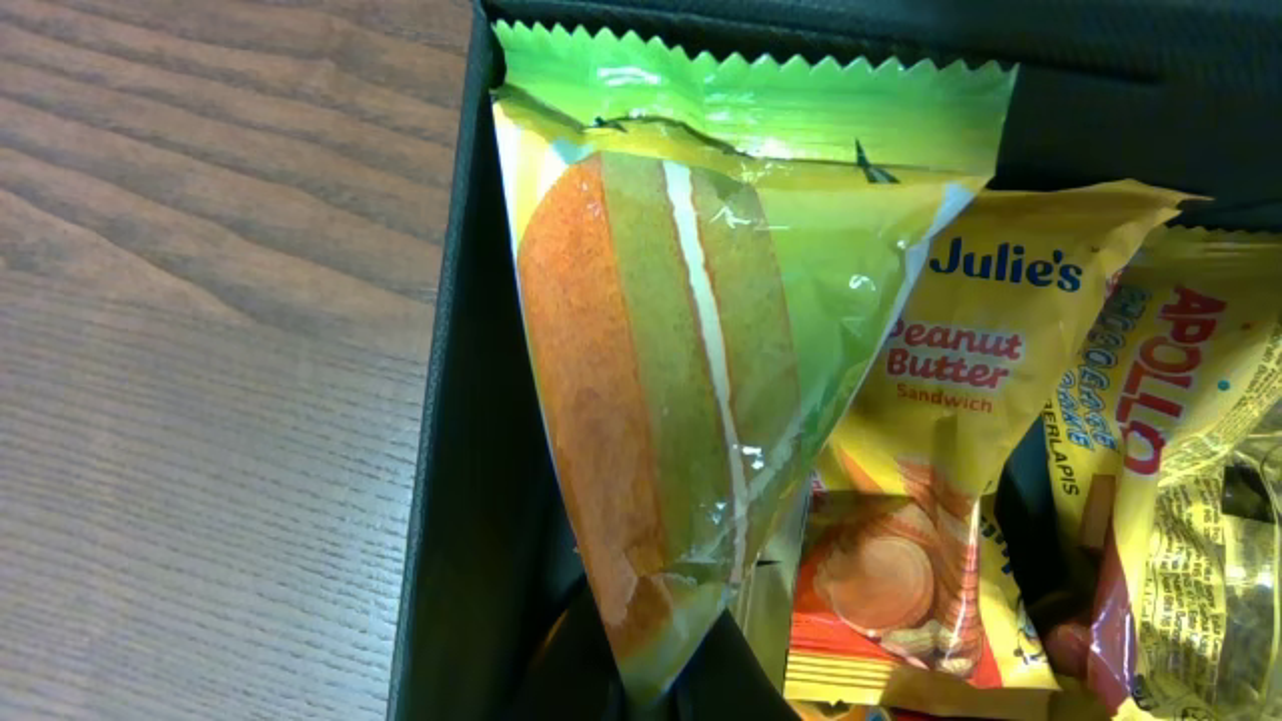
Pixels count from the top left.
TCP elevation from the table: 6.7 cm.
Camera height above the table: 15.7 cm.
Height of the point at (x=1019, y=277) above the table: 4.4 cm.
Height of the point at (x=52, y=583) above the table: 0.0 cm.
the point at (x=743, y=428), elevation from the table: 9.1 cm.
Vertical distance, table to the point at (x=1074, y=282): 4.4 cm.
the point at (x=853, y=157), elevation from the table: 7.8 cm.
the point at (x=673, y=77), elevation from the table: 8.0 cm.
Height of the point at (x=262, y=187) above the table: 0.0 cm.
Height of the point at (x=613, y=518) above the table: 9.3 cm.
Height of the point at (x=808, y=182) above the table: 8.4 cm.
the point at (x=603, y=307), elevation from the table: 9.2 cm.
